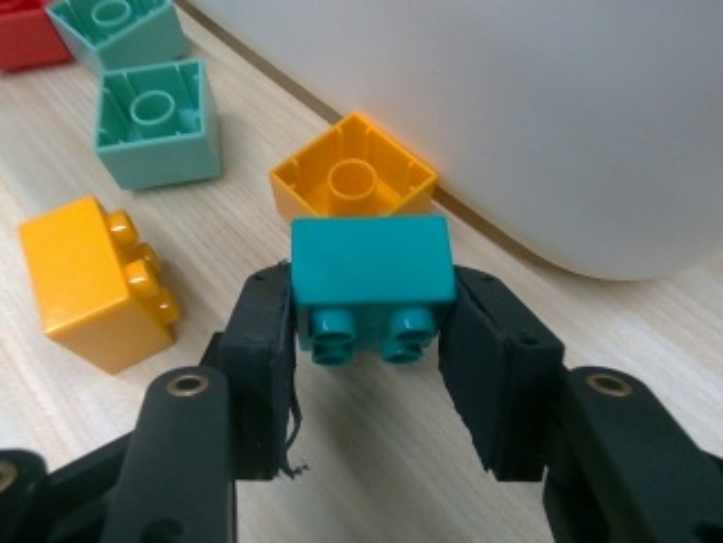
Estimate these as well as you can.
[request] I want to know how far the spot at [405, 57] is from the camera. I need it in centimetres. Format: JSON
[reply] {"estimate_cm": 11.2}
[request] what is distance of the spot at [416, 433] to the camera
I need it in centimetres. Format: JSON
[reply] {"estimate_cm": 12.0}
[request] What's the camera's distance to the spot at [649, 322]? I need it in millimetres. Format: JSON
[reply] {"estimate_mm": 135}
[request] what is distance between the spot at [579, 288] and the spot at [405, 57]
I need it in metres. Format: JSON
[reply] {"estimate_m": 0.078}
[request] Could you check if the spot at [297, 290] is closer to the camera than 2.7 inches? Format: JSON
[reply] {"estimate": false}
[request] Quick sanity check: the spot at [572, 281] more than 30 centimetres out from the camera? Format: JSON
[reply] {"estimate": false}
